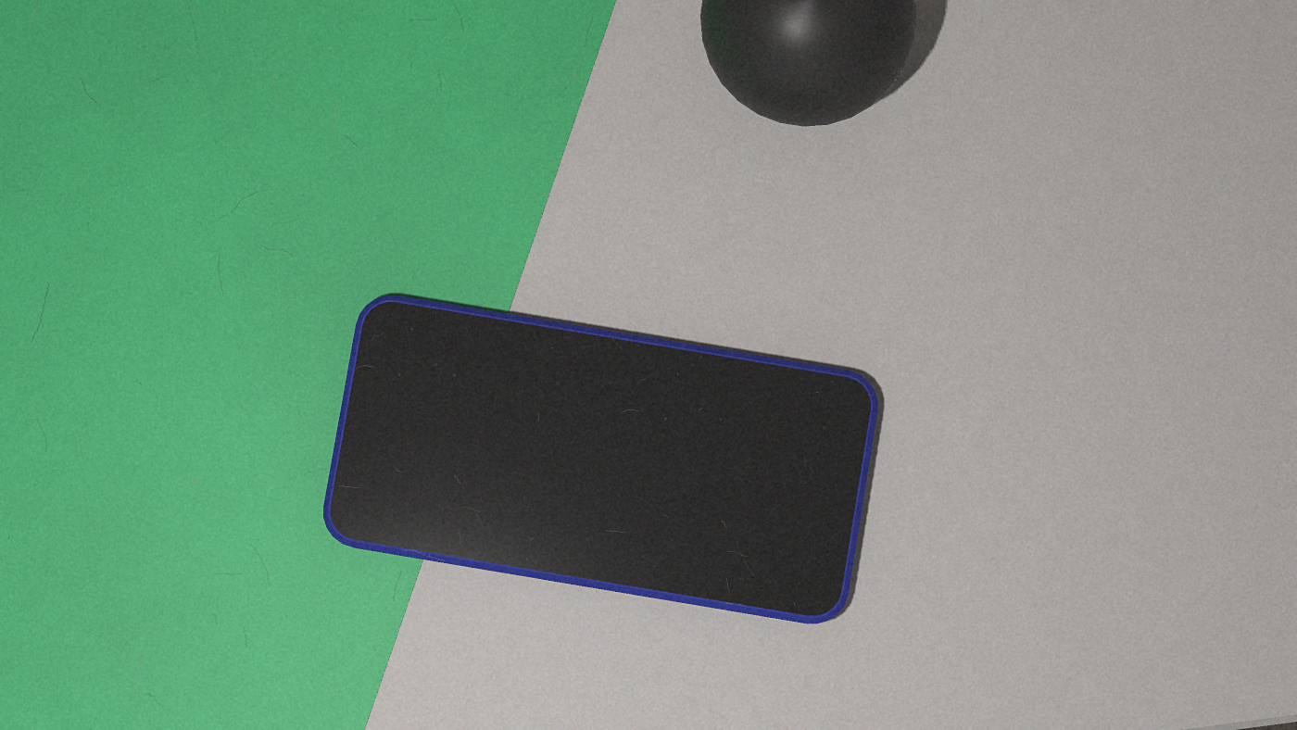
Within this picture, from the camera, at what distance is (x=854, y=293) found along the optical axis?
32.73 inches

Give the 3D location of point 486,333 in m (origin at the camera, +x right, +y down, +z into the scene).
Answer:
(-0.043, -0.008, 0.821)

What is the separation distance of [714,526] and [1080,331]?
113 millimetres

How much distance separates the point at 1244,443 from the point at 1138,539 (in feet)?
0.127

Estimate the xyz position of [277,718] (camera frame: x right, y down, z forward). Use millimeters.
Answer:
(-99, 94, 820)

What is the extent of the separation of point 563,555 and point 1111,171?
0.181 metres

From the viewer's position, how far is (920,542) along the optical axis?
825mm

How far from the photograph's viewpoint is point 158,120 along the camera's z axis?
83.6cm

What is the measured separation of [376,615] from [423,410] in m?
0.056

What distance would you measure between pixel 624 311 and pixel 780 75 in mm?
83

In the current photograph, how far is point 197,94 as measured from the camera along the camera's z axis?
83.7 cm

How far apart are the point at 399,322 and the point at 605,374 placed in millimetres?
57

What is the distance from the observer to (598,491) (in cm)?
81.7

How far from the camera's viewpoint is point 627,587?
81.5 centimetres

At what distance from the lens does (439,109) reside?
0.836m

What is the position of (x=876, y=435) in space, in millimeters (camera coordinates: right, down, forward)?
(61, 19, 828)

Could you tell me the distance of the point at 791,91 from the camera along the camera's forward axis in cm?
79.2

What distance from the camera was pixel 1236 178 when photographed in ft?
2.737
